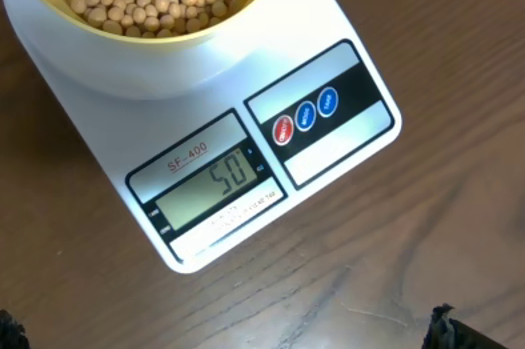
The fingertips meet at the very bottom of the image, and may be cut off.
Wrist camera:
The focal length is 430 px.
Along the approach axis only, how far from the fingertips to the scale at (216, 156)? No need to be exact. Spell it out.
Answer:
One hundred thirty-seven millimetres.
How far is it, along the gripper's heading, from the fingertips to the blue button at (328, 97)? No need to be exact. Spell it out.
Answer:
One hundred fifty-seven millimetres.
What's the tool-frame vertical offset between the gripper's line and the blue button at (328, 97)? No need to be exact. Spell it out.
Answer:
Up sixteen millimetres.
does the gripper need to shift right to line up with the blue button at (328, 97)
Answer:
Yes.
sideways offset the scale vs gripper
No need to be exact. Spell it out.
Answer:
Left five millimetres.
